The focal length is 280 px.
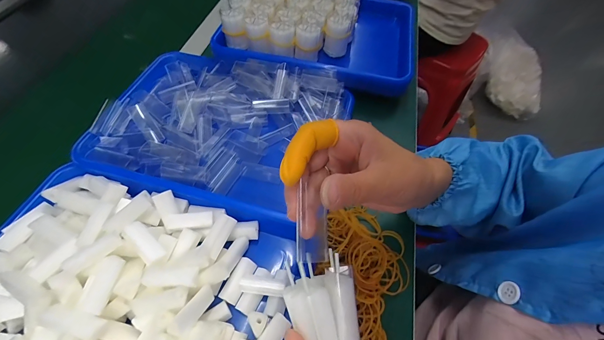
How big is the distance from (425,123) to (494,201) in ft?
3.221

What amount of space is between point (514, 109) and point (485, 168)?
1.526 metres

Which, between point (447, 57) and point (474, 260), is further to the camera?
point (447, 57)

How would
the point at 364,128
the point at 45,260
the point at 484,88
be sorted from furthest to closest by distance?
the point at 484,88 > the point at 45,260 > the point at 364,128

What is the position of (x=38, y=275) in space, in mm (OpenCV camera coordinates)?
(-244, 98, 262)

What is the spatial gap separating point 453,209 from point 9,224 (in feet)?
1.501

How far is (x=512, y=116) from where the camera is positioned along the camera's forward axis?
1.477m

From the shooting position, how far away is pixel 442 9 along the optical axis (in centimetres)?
94.8

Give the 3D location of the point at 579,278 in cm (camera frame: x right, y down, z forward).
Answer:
(21.0, 8.2, 21.3)

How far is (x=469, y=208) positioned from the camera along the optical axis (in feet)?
0.905

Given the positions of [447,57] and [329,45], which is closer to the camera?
[329,45]

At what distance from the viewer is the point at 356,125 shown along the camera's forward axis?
207 mm

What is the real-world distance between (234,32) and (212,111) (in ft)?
0.484

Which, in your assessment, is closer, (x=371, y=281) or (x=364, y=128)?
(x=364, y=128)

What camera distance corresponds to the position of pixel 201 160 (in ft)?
1.188

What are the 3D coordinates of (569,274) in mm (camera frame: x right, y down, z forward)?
(207, 81, 218)

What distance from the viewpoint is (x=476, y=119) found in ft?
4.812

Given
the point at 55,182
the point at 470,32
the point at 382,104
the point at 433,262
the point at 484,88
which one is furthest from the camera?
the point at 484,88

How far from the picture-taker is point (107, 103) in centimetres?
38.5

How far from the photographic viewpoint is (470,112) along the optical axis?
4.829ft

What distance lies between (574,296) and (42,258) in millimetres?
459

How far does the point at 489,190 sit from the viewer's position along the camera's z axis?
0.287 m

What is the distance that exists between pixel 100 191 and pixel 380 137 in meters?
0.324
